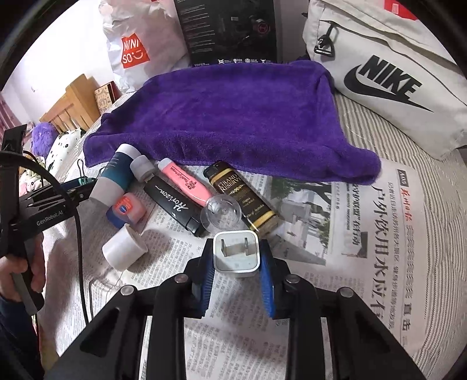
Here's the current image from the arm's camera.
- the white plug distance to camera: 10 cm
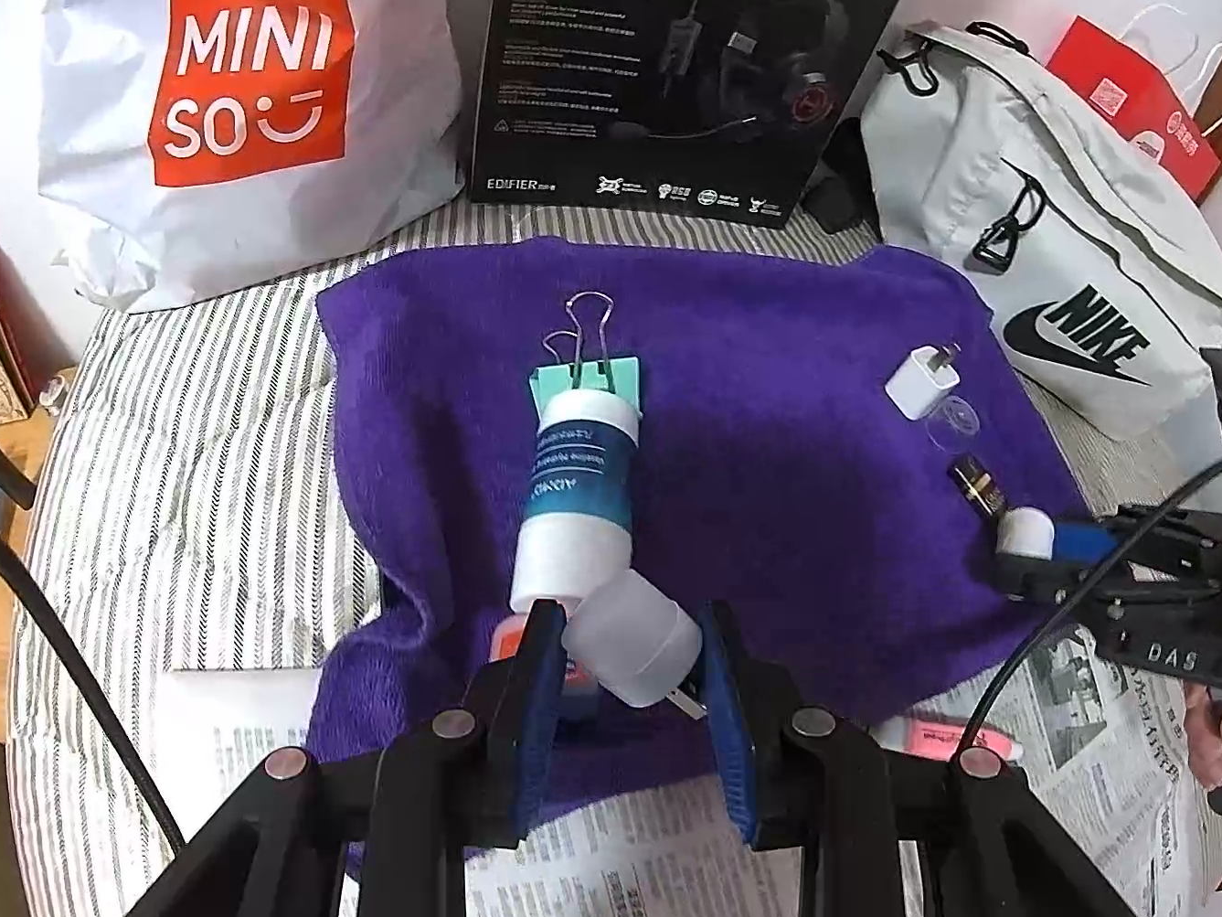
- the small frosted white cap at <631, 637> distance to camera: 11 cm
